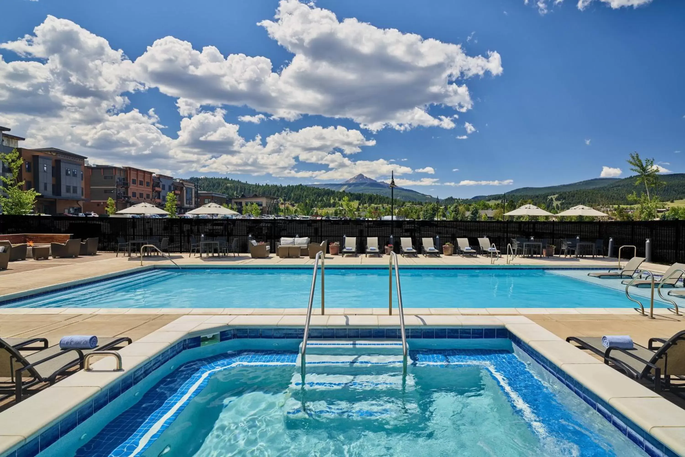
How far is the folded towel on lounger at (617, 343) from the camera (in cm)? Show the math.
Endpoints: (601, 342), (633, 342)
Physical size ≈ 34.2 cm
Size in pixels = 633 - 601 = 32 px
Focal length ≈ 380 px
Distance from the camera = focal length · physical size / size in pixels = 380 · 34.2 / 32 = 406.1 cm
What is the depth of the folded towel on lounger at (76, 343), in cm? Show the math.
Endpoints: (59, 342), (97, 342)
Physical size ≈ 39.0 cm
Size in pixels = 97 - 59 = 38 px
Distance from the camera = focal length · physical size / size in pixels = 380 · 39.0 / 38 = 390.0 cm
